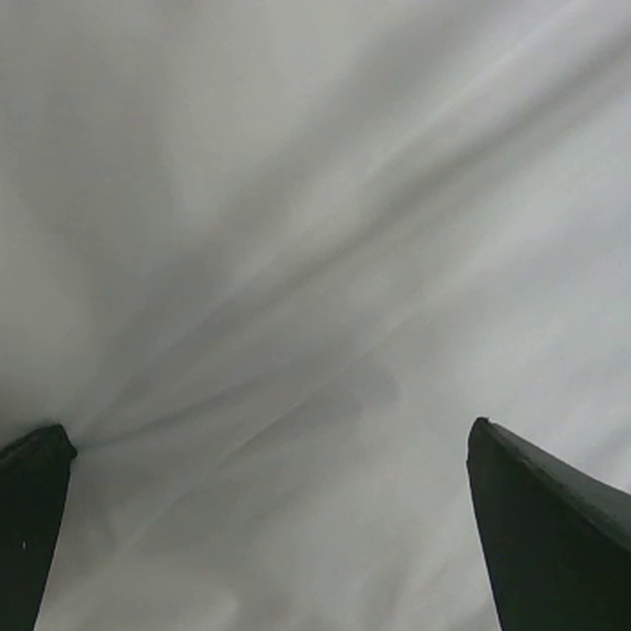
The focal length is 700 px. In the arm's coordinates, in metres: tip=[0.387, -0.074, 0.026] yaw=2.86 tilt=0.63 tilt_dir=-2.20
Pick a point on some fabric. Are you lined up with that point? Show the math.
Fabric: at (255, 205)
Where the gripper would land if lowered vertically: (251, 422)
Gap right in the picture ≈ 0.001 m
Gap up in the picture ≈ 0.049 m
Picture right, in the arm's axes = (cos(yaw), sin(yaw)) = (cos(2.86), sin(2.86)) = (-0.961, 0.278)
Picture up, in the arm's axes = (-sin(yaw), cos(yaw)) = (-0.278, -0.961)
Move = gap right × picture right + gap up × picture up = 0.001 × (-0.961, 0.278) + 0.049 × (-0.278, -0.961) = (-0.015, -0.047) m
Goal = tip + move = (0.387, -0.074) + (-0.015, -0.047) = (0.372, -0.121) m
Length of the move = √((-0.015)² + (-0.047)²) = 0.049 m
Lined up (within 0.02 m)? 0.049 ≥ 0.02, so no
